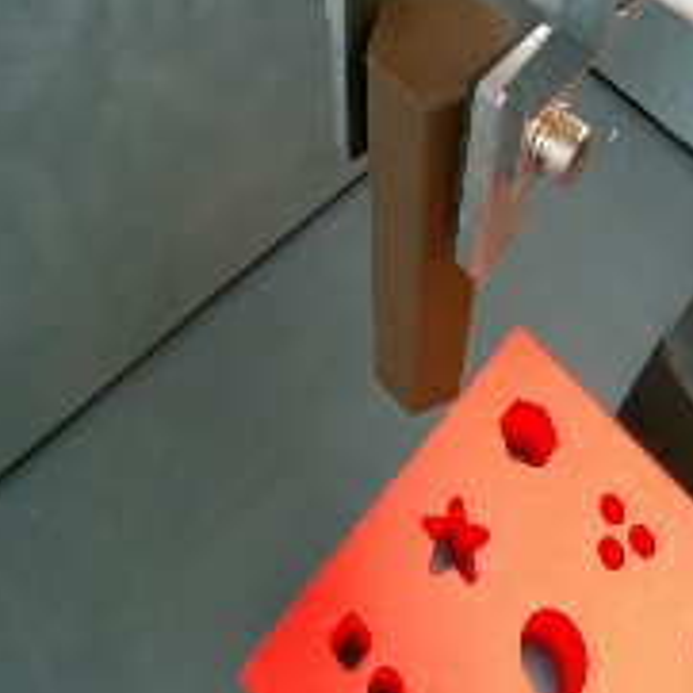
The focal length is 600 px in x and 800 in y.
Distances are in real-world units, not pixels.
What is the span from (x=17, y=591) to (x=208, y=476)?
0.117 meters

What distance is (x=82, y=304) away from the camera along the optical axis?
408 millimetres

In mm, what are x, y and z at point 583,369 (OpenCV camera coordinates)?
(177, 13, 436)

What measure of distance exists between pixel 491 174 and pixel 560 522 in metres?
0.252

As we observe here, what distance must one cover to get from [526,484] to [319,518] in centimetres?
13.0

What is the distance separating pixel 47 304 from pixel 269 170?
17.0 cm

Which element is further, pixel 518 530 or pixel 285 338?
pixel 285 338

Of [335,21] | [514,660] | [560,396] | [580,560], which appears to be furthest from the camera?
[560,396]

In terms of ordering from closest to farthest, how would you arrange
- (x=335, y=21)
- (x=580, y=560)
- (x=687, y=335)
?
1. (x=335, y=21)
2. (x=580, y=560)
3. (x=687, y=335)

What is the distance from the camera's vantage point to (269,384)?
1.408 ft

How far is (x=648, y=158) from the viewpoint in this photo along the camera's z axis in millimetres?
530

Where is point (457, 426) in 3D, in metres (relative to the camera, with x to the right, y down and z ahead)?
(0.067, 0.036, 0.361)

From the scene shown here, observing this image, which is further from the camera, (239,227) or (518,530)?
(239,227)

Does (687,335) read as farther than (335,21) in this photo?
Yes

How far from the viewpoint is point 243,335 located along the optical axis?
1.465 feet

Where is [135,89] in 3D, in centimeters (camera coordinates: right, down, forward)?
(-14.3, -13.1, 41.0)

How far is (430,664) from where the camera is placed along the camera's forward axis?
0.306 meters

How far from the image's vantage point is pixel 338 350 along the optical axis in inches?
17.36

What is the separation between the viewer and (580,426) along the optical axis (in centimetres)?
36.1

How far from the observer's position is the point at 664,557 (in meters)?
0.328

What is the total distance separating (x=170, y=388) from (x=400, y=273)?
0.970ft

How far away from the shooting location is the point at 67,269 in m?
0.401

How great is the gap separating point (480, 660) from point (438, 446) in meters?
0.091
